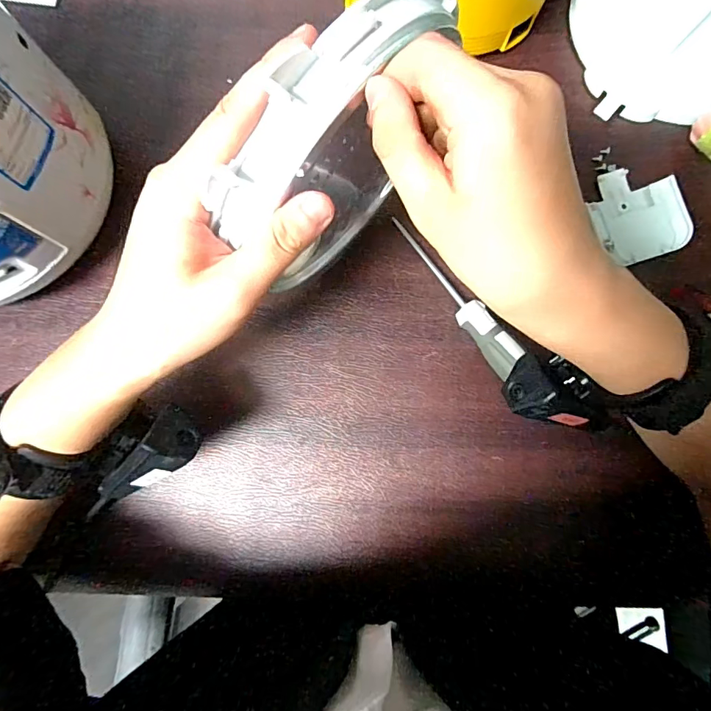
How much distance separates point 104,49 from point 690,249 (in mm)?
537

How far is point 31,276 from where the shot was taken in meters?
0.329

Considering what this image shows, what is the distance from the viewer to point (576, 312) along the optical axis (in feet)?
0.629

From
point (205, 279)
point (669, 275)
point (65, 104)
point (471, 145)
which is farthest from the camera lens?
point (669, 275)

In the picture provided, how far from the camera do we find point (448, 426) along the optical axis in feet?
1.129

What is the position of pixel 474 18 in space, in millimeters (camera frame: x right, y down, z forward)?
(101, -285, 354)

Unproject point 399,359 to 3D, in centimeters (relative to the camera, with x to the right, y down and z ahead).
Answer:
(3.6, 0.3, 35.3)

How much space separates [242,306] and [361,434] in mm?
184

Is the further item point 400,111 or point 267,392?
point 267,392

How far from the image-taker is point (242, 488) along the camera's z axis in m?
0.349

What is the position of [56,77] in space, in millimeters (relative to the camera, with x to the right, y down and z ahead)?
(-200, -187, 300)

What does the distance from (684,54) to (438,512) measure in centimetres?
43.8

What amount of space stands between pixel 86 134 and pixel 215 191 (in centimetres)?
22.1

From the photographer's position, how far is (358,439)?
346 millimetres

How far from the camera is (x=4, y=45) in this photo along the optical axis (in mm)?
251

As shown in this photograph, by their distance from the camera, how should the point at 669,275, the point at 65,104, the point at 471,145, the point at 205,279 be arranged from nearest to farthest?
the point at 471,145 < the point at 205,279 < the point at 65,104 < the point at 669,275

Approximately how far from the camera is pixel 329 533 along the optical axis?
1.109 ft

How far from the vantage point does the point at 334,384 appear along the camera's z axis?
1.159 ft

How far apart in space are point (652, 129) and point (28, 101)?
473 mm

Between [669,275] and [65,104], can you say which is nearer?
[65,104]

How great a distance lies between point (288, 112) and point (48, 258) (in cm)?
25.4

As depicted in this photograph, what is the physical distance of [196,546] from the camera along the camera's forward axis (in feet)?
1.125

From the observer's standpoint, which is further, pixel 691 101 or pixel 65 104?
pixel 691 101
